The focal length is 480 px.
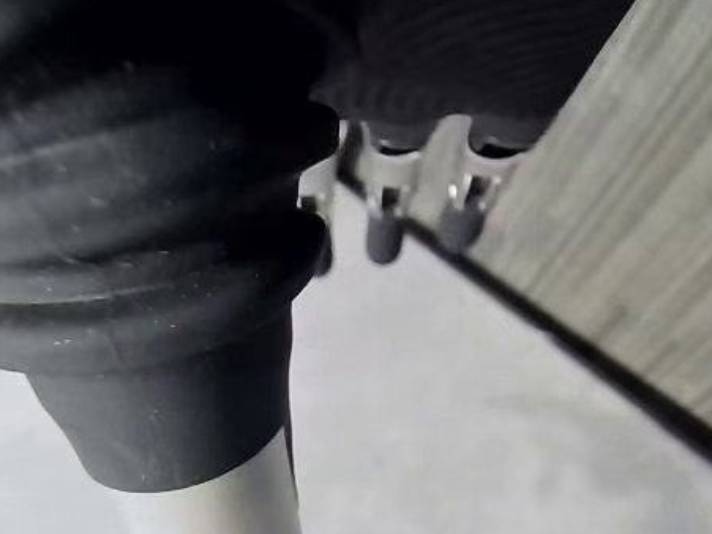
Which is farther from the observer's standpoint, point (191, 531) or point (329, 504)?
point (329, 504)

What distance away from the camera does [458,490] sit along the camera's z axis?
0.450 m

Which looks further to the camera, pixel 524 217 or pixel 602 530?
pixel 524 217

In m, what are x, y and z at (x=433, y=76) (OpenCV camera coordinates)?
(0.012, -0.031, 0.080)

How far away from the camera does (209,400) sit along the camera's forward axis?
0.194 feet

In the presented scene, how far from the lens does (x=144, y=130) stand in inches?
1.78

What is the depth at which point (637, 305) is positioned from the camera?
1.998 ft

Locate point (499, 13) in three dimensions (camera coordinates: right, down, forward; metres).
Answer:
(0.019, -0.034, 0.068)

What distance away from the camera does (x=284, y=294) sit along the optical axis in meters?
0.060

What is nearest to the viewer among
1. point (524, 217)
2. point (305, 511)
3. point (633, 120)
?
point (305, 511)

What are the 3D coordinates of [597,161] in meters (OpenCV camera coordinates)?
(0.288, -0.123, 0.590)

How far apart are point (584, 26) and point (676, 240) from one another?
58.7cm

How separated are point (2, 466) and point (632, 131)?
0.684 m

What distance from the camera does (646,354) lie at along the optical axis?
619 millimetres

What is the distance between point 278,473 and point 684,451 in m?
0.686

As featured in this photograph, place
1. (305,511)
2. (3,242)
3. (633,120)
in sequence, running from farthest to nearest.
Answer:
(633,120) > (305,511) > (3,242)

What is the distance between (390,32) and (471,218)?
0.415ft

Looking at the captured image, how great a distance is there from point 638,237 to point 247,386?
631mm

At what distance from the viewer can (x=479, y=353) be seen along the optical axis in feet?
1.984

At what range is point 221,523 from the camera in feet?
0.221

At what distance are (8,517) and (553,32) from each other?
1.416ft

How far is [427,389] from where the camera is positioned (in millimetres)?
531
